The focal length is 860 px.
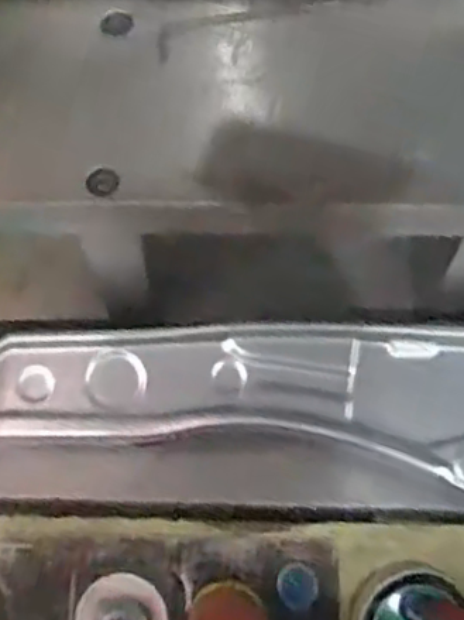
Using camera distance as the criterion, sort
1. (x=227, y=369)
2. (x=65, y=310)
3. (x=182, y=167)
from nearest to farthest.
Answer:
(x=182, y=167) → (x=227, y=369) → (x=65, y=310)

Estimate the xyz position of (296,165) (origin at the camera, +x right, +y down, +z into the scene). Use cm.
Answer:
(3.8, -8.5, 50.2)

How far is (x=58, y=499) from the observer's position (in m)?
0.670

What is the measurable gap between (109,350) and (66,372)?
0.034 meters

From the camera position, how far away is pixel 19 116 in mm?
528

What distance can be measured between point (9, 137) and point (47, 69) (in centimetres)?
5.3

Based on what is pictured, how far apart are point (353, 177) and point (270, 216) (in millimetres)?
59

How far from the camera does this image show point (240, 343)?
635 millimetres

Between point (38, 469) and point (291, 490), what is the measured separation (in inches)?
7.62

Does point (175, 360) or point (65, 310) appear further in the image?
point (65, 310)

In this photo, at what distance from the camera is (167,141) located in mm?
517

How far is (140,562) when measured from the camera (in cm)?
66.8

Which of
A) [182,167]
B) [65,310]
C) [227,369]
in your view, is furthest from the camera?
[65,310]

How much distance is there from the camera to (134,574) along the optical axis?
666 millimetres

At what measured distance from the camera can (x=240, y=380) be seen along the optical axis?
631 mm

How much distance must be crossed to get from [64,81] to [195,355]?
0.713ft

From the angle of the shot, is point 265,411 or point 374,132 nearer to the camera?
point 374,132

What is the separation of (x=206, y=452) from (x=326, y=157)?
27.7cm

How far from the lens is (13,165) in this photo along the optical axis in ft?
1.709

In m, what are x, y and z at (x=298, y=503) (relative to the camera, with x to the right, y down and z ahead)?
(0.050, 0.146, 0.679)

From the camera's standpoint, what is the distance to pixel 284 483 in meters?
0.678

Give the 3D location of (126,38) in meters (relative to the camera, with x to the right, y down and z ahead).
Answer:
(-0.069, -0.177, 0.545)

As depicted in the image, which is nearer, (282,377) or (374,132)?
(374,132)
